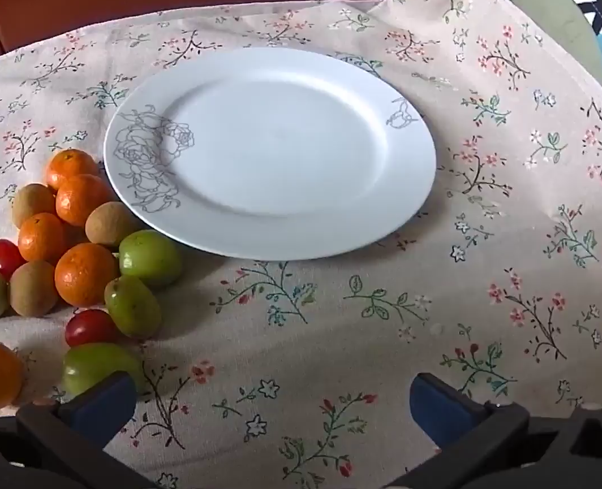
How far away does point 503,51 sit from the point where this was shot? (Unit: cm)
27.9 centimetres.
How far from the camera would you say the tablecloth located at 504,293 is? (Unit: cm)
21.8 centimetres.
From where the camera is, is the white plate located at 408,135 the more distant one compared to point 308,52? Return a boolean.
False
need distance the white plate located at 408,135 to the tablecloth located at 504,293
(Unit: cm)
11.7 centimetres.
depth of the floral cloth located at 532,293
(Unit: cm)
22.0 centimetres.
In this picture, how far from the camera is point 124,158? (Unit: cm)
22.9 centimetres.
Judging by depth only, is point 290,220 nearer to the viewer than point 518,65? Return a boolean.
True
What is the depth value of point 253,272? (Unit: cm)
20.9 centimetres.
